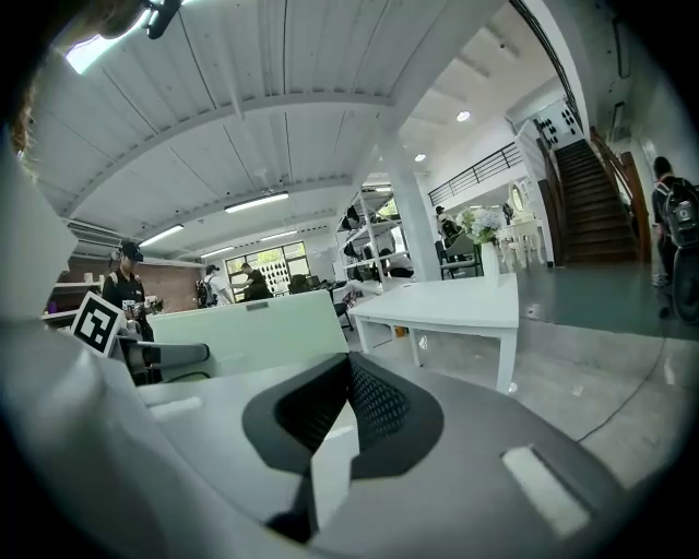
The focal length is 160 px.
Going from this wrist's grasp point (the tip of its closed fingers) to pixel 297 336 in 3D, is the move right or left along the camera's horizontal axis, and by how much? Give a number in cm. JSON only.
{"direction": "left", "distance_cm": 8.6}

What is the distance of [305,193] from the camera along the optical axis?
11.604 ft

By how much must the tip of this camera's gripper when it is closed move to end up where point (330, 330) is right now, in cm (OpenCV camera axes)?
(-3.3, 6.7, 22.0)

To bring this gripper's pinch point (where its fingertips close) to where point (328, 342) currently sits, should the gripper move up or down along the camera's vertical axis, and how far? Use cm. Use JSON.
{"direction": "down", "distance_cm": 8.5}

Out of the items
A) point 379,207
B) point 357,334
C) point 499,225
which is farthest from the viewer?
point 379,207

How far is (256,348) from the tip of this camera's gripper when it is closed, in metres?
0.19

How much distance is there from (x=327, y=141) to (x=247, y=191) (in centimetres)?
179.8

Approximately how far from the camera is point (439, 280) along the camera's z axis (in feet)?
6.10

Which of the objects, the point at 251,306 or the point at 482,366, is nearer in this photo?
the point at 251,306

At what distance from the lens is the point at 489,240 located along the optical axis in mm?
591

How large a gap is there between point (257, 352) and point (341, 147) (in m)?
2.97

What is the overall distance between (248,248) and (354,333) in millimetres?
4086

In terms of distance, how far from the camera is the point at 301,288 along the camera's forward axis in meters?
2.38

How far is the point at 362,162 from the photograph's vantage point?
2.57 meters

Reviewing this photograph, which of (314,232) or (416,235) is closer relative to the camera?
(416,235)

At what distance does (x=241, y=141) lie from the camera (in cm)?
152.6

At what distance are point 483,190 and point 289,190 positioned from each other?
7.13 meters

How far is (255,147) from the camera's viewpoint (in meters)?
1.72

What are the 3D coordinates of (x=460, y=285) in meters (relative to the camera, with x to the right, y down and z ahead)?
(0.637, 0.079, 0.849)

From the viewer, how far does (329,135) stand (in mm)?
1956

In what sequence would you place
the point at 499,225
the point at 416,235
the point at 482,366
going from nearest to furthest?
1. the point at 499,225
2. the point at 482,366
3. the point at 416,235

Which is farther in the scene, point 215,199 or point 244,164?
point 215,199

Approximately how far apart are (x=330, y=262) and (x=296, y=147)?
337.5 cm

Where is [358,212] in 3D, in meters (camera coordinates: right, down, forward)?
(0.150, -1.014, 2.710)

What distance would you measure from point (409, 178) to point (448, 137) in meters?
7.24

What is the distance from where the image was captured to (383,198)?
7.577ft

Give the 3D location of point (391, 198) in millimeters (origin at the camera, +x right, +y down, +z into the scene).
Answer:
(637, -1131, 2367)
